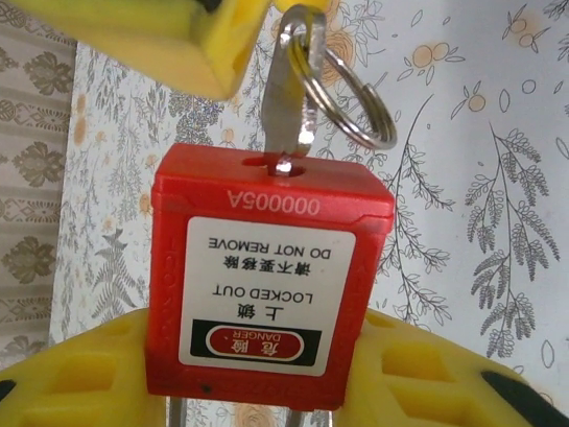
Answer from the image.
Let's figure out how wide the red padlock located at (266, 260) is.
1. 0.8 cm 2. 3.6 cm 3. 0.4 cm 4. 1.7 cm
2.
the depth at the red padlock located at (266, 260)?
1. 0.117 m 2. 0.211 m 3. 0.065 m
3.
